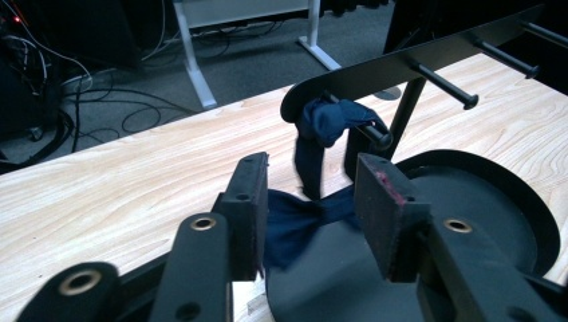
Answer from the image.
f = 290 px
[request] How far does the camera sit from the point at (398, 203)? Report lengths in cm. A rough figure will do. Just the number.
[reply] 7
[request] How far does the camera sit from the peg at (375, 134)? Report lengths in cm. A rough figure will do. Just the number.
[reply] 11
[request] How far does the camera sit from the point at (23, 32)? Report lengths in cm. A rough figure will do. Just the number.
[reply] 132
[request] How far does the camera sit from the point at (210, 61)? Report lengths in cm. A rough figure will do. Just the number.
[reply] 164
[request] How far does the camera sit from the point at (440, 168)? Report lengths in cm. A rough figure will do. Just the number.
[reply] 35
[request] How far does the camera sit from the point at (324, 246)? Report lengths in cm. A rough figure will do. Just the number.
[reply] 29
